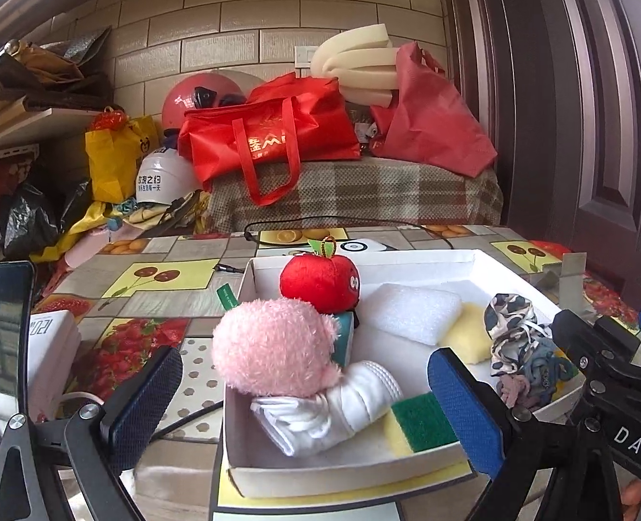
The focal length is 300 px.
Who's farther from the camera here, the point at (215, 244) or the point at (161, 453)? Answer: the point at (215, 244)
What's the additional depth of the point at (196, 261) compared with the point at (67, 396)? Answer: approximately 27.8 cm
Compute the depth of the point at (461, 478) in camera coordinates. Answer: approximately 12.9 cm
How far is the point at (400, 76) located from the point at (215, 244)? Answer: approximately 54.5 cm
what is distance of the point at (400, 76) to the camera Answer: approximately 57.3 cm
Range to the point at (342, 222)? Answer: approximately 66.8 cm
